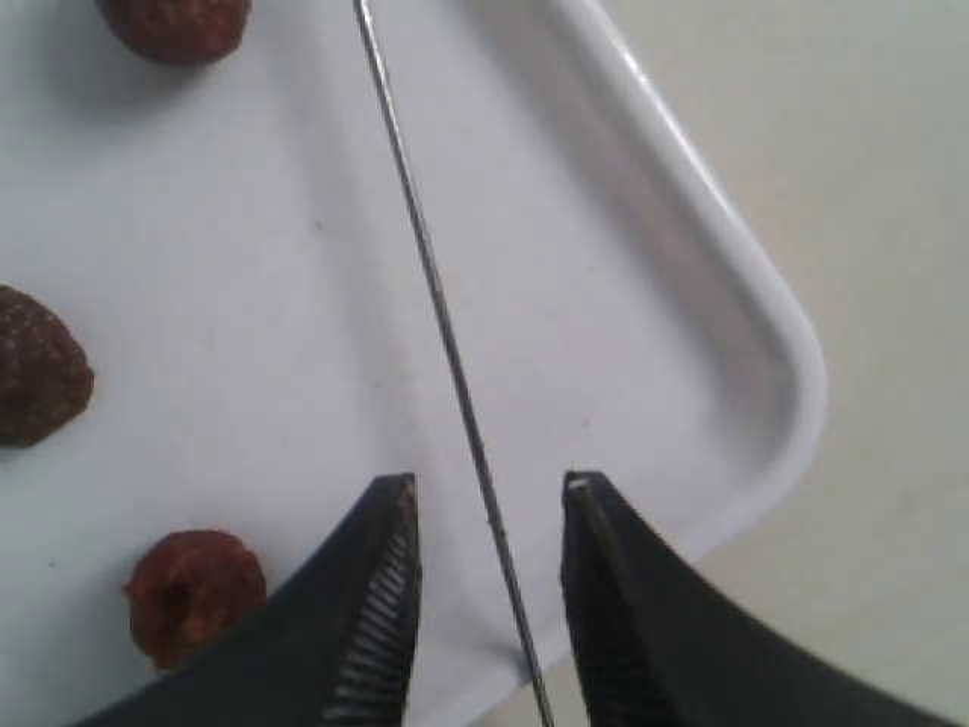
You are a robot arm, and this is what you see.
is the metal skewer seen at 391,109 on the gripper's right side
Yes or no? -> No.
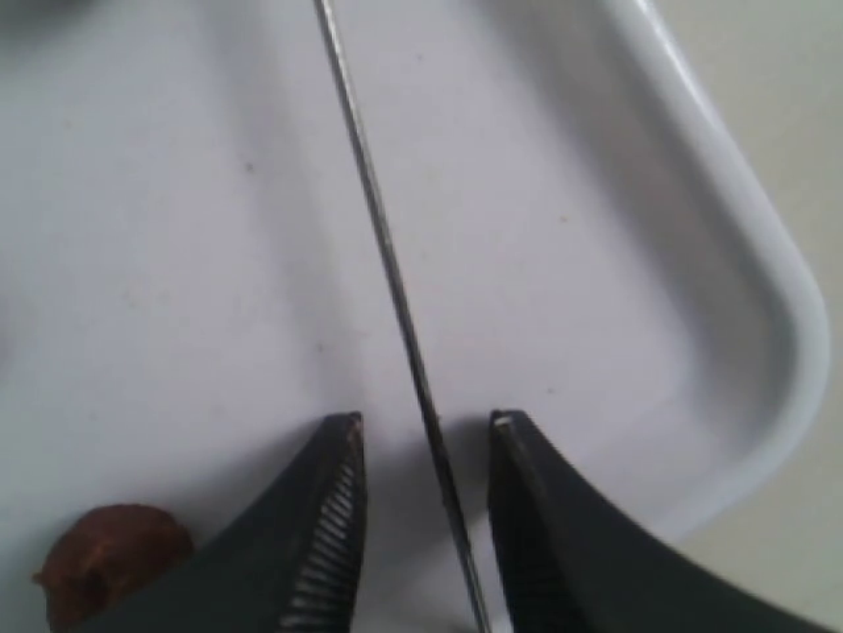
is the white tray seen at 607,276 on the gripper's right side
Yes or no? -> Yes.
